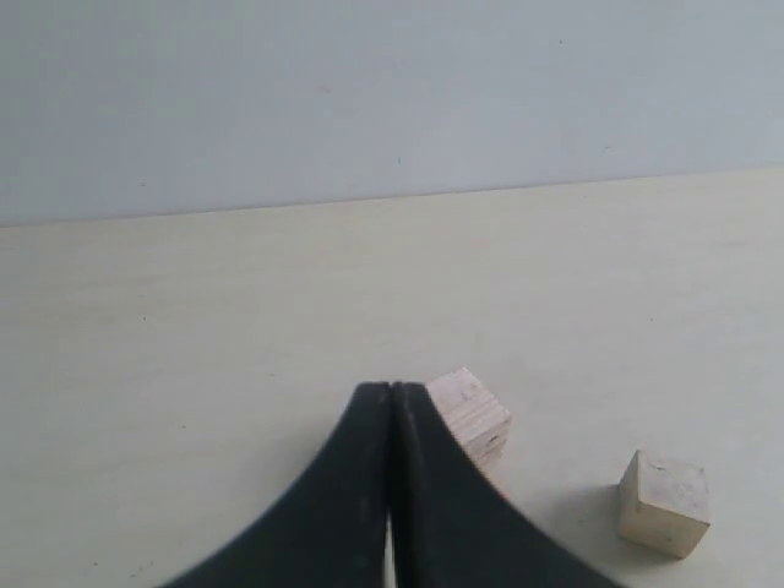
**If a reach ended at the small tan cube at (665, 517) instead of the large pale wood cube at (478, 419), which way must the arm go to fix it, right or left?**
Left.

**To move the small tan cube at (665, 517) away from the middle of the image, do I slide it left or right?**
Right.

